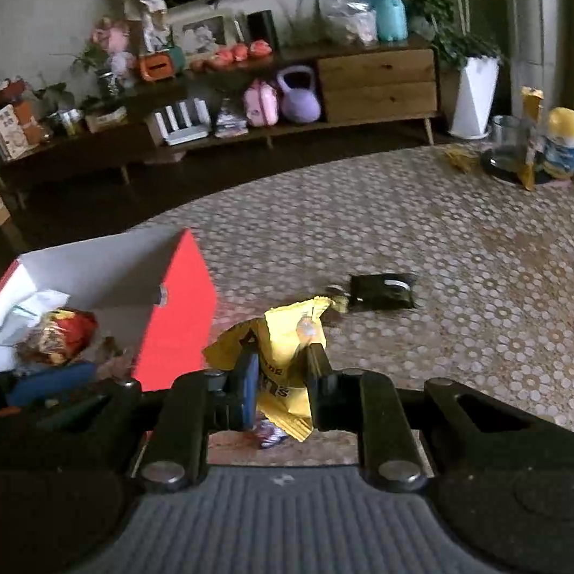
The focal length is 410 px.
Q1. What's the grasp width for the black packet at (371, 292)? Tell me briefly.
A1. Best guess: 39 millimeters.

Q2. What's your best estimate of how long the black packet at (371, 292) is? Tell me briefly.
A2. Looks like 68 millimeters.

Q3. how far is the red box at (144, 280) from the black packet at (371, 292) in real life
Tell me briefly.
A3. Close to 275 millimeters.

